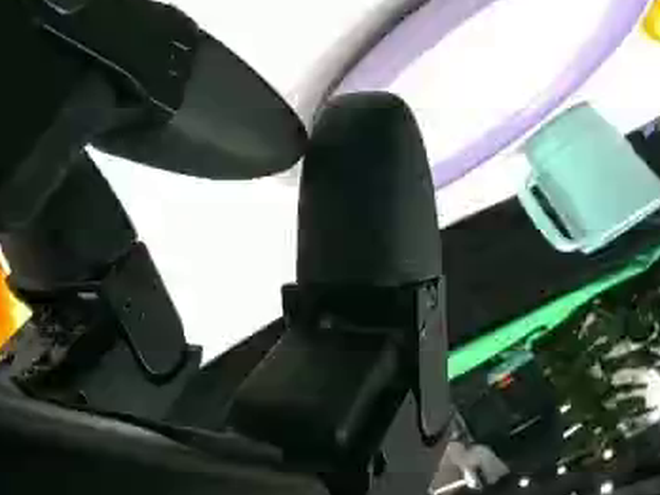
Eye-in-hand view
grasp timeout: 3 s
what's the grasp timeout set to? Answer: 3 s
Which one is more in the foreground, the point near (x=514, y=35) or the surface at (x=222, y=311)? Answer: point near (x=514, y=35)
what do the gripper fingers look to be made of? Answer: black plastic or rubber
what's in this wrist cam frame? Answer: Black gripper fingers are in front of a bright white surface, with a curved light purple object and a mint green mug-like item with a handle nearby.
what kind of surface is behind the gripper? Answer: a bright white, table-like surface
